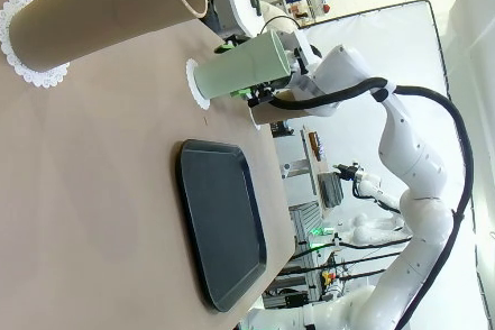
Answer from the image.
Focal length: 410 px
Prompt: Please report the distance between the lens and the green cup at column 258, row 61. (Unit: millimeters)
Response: 674 millimeters.

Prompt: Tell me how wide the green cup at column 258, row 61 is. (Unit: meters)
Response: 0.074 meters.

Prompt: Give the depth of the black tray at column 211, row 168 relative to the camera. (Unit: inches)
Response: 27.3 inches.

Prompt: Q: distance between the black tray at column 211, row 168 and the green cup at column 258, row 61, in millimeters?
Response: 207 millimeters.

